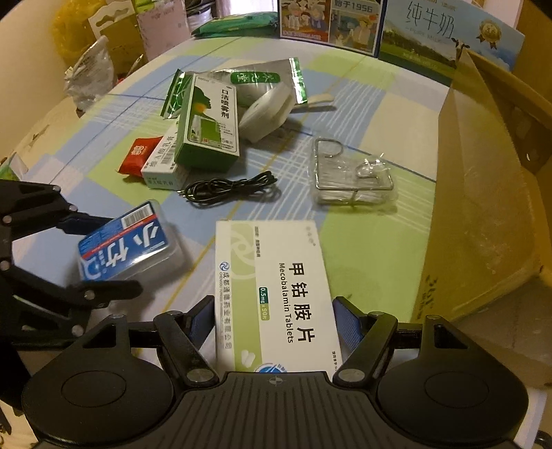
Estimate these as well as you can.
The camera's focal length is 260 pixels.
Question: Tell me if the tablet box seen at (276, 294) would slide into a 11cm opening without touching the sides. Return a boolean.
Answer: True

